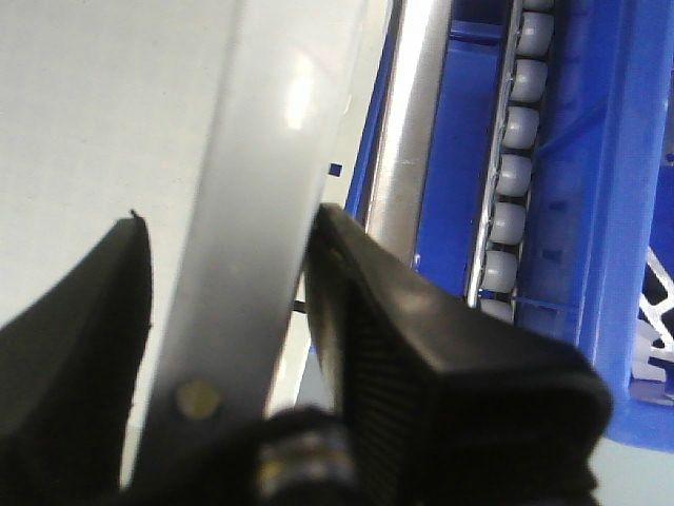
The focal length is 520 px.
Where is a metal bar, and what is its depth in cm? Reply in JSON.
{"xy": [411, 102], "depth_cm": 34.3}
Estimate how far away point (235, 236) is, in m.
0.089
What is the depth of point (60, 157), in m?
0.310
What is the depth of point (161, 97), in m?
0.309
